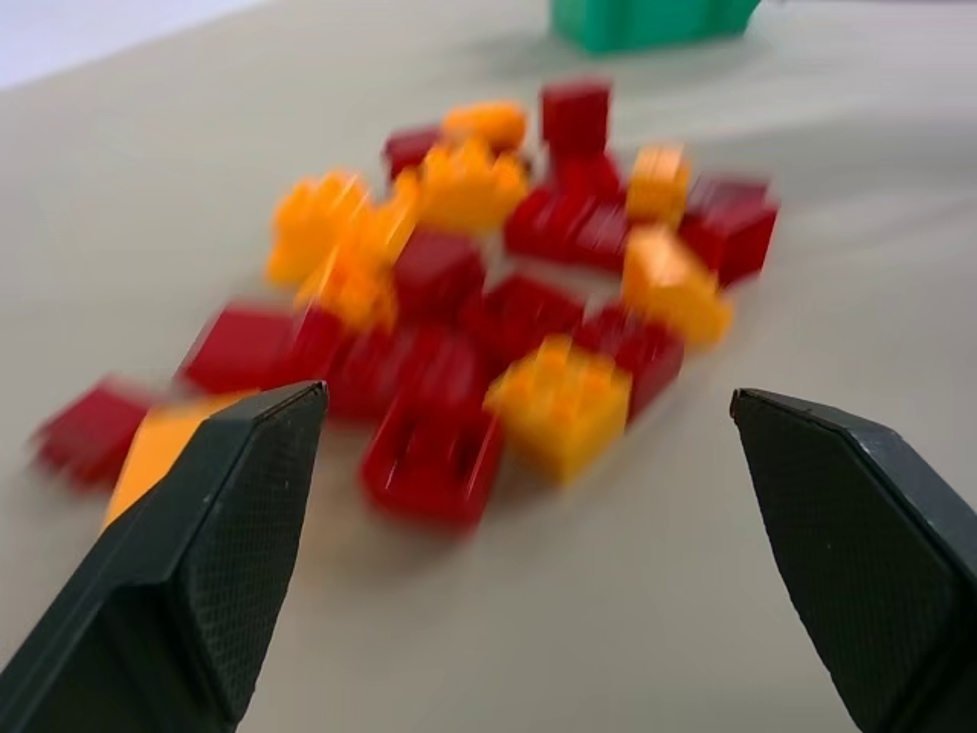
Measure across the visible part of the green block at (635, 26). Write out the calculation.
Actual size: about 15.8 cm
Endpoints: (553, 26), (745, 26)
Apparent size = 745 - 553 = 192 px
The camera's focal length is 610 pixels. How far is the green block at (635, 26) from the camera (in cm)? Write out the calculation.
Distance from the camera = focal length * actual size / apparent size = 610 * 15.8 / 192 = 50.2 cm
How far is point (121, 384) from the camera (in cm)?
20.2
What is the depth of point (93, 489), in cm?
17.3
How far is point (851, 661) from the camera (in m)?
0.07
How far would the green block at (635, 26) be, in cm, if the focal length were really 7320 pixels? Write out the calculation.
Distance from the camera = focal length * actual size / apparent size = 7320 * 15.8 / 192 = 602.4 cm
